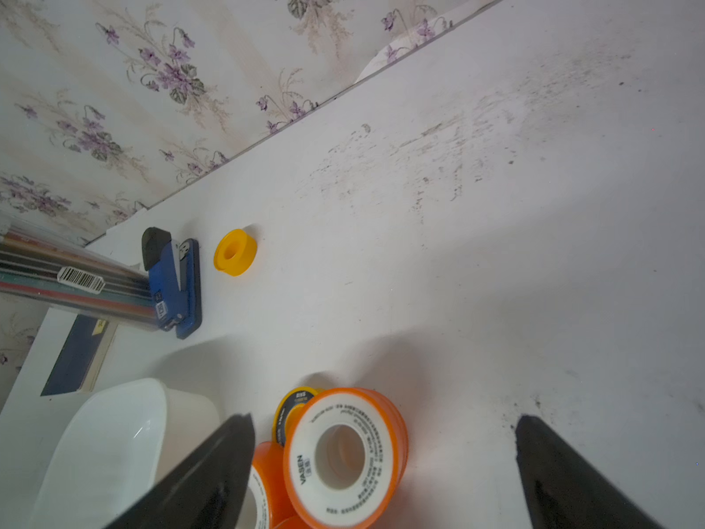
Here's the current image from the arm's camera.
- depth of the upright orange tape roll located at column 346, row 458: 21 centimeters
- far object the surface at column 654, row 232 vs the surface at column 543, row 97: the surface at column 543, row 97
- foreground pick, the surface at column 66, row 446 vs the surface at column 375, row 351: the surface at column 375, row 351
